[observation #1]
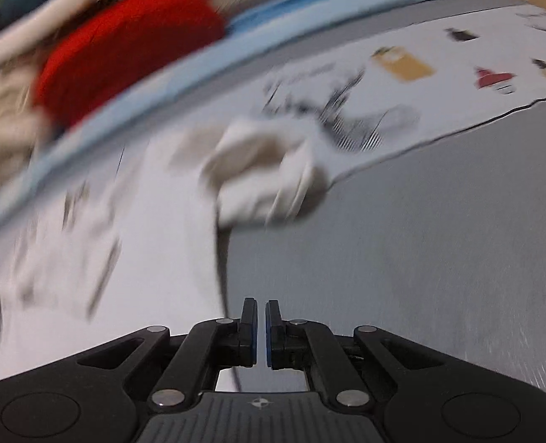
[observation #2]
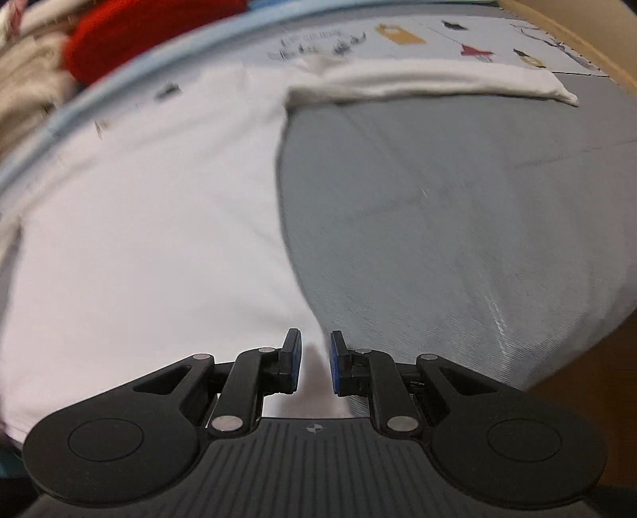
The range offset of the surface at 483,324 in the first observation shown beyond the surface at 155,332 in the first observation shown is 10 centimetres.
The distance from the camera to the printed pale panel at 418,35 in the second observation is 41 centimetres.
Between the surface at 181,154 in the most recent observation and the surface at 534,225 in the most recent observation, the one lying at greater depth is the surface at 181,154 in the most recent observation.
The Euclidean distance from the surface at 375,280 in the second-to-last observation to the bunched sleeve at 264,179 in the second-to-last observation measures 16 centimetres.
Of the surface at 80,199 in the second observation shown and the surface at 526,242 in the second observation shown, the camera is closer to the surface at 526,242 in the second observation shown.
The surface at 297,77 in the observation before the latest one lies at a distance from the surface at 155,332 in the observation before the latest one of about 48 centimetres.
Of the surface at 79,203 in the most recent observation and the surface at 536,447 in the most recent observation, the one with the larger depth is the surface at 79,203 in the most recent observation.
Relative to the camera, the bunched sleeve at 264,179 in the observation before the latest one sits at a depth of 33 centimetres.
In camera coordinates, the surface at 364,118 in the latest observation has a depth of 30 centimetres.
